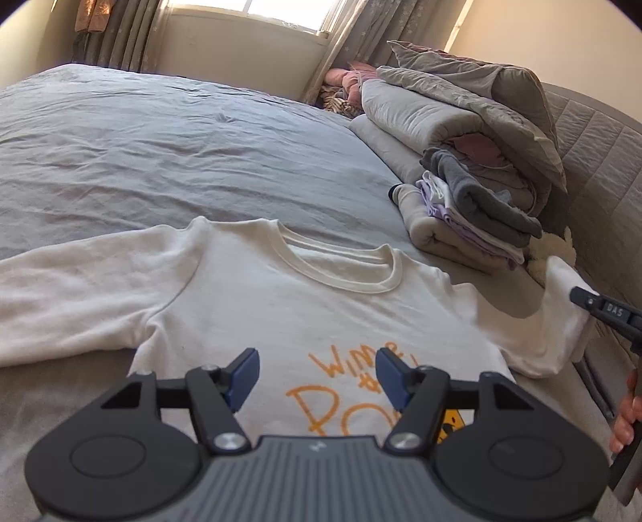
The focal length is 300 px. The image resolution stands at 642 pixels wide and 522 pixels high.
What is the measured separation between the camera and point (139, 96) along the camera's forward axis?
1.933ft

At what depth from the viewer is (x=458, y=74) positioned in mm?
651

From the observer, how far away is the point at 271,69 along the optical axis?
5.997ft

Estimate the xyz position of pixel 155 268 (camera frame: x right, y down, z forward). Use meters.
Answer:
(-0.122, -0.012, 0.204)

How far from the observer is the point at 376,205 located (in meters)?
0.481

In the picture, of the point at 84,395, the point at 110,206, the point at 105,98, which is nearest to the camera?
the point at 84,395

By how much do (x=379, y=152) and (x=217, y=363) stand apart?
2.597 ft

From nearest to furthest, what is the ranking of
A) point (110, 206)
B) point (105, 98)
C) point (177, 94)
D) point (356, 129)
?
point (110, 206) < point (105, 98) < point (177, 94) < point (356, 129)

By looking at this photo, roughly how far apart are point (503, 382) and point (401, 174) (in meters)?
0.693

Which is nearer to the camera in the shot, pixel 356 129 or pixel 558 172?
pixel 558 172

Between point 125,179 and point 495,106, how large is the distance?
29.40 inches

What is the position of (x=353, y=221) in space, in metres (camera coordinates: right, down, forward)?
(0.049, -0.084, 0.398)

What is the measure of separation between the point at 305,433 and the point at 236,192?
0.288m

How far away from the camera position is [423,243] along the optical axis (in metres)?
0.416

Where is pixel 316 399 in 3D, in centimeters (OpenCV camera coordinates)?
(0.0, 7.2, 17.6)

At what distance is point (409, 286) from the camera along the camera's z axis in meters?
0.316

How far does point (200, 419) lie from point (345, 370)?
0.145m

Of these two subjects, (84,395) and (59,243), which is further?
(59,243)

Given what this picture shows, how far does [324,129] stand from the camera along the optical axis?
855 millimetres

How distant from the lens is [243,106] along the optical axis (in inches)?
30.25

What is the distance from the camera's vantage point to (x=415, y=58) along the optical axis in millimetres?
795

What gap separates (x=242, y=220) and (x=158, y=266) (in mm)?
117

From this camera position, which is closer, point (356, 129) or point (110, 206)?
point (110, 206)
